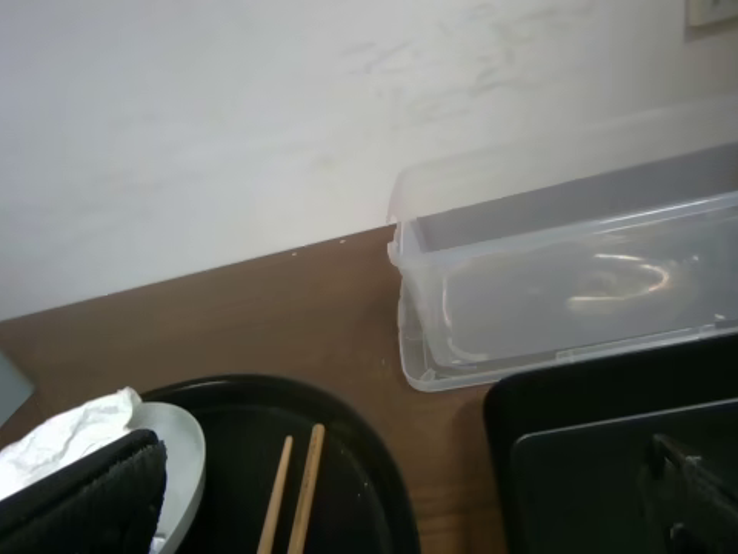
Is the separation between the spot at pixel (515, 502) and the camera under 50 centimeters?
Yes
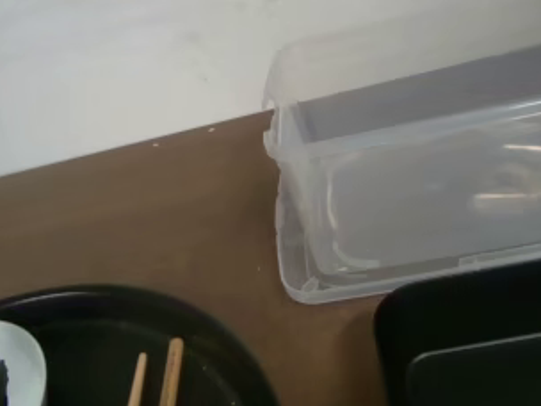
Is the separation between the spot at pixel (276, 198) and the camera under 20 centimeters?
No
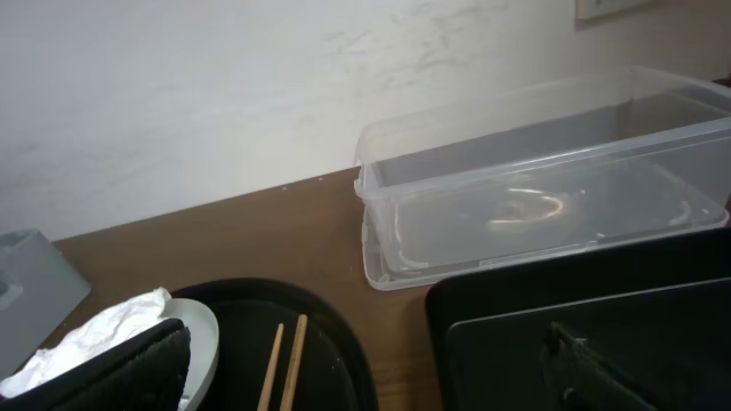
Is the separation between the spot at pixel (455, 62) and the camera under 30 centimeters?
No
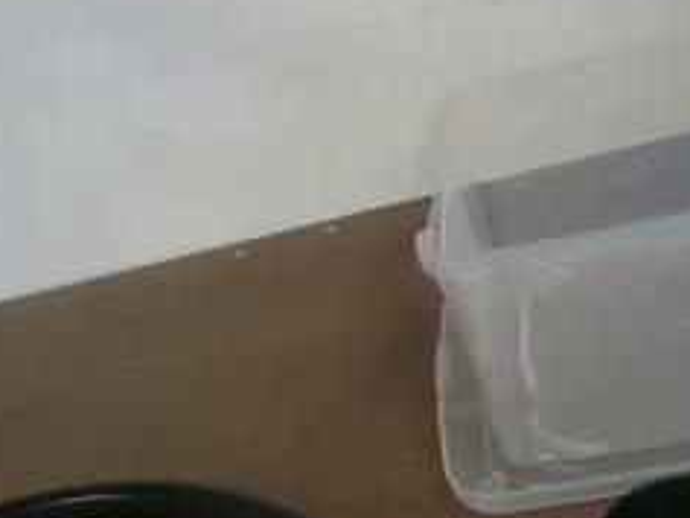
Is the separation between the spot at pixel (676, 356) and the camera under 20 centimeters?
No
